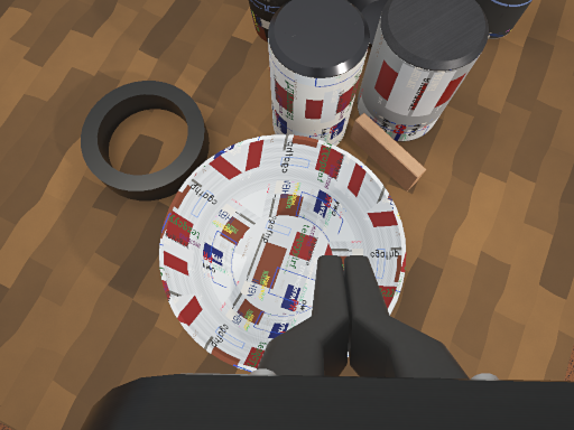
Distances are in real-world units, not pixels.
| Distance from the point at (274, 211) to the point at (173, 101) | 130 millimetres |
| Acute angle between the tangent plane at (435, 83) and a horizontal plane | 90° |
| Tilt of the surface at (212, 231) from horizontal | 59° |
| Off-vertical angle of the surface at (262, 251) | 90° |
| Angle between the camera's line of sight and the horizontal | 73° |
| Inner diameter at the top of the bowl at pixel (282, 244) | 159 millimetres |
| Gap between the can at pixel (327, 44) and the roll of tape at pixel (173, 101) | 59 millimetres |
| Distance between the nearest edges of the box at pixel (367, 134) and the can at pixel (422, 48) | 7 millimetres |
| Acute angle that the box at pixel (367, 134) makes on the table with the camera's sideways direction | 48° |
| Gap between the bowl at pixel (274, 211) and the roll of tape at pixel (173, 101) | 44 millimetres |
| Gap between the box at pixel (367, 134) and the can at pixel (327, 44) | 5 millimetres |
